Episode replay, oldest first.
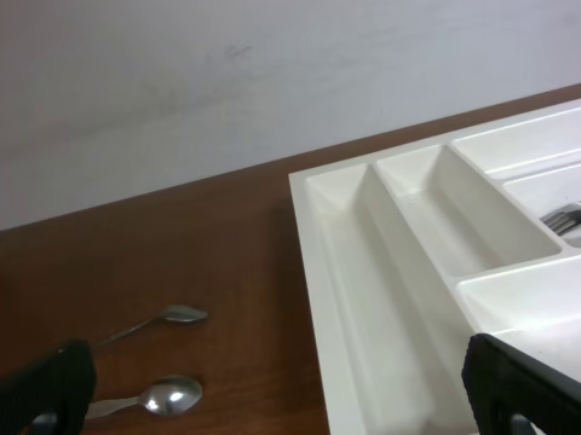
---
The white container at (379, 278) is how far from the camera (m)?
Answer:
About 0.355 metres.
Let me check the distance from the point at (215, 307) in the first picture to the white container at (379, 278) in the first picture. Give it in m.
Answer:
About 0.153 metres.
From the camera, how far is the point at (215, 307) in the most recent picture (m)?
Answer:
About 0.362 metres.
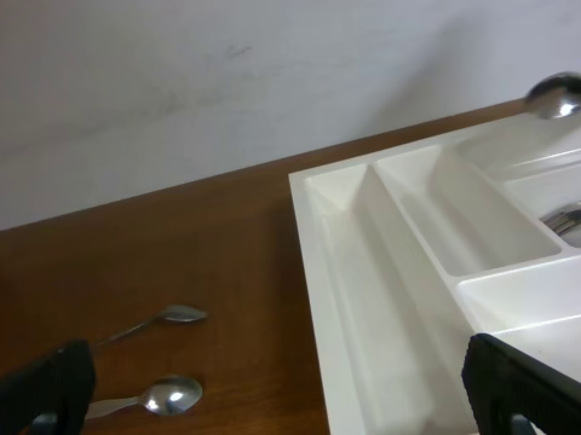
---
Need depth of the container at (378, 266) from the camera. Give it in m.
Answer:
About 0.367 metres.
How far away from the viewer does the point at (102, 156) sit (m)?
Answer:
About 0.584 metres.
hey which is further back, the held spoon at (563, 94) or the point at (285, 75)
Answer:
The point at (285, 75).
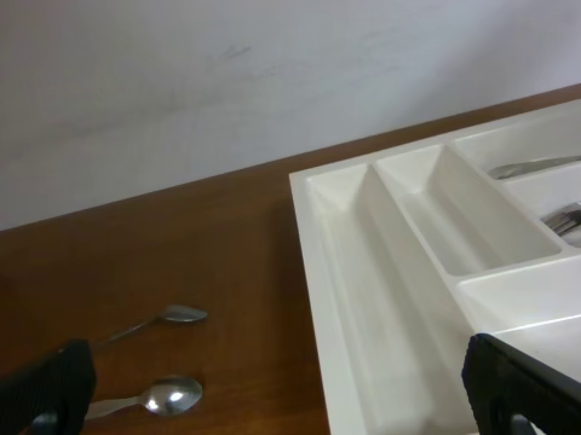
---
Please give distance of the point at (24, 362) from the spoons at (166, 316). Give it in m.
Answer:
About 0.142 metres.
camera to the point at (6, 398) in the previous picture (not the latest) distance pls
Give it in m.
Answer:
About 0.066 metres.
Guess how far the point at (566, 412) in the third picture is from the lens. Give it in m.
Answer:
About 0.064 metres.
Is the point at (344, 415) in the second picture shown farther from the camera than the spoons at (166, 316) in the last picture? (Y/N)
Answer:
N.
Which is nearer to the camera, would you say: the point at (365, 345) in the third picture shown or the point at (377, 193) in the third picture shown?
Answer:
The point at (365, 345) in the third picture shown.
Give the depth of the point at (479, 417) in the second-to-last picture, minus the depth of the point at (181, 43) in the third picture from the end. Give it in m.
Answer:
-0.428 metres.
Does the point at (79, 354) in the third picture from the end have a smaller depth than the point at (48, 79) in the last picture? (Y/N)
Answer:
Y.
